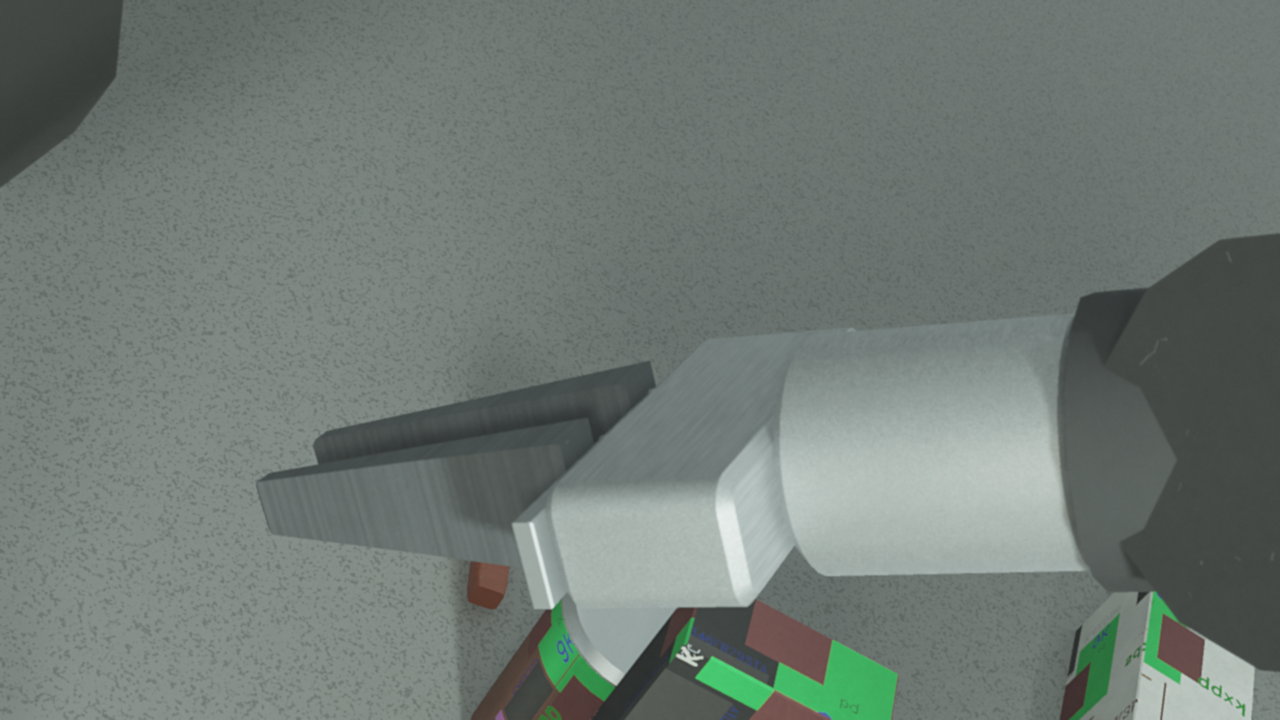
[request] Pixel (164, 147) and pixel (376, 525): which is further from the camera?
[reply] pixel (164, 147)
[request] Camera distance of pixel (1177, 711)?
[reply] 36.9 inches
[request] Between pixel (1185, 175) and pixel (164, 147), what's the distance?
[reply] 34.5 inches
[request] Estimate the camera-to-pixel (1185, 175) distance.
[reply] 60.5 inches
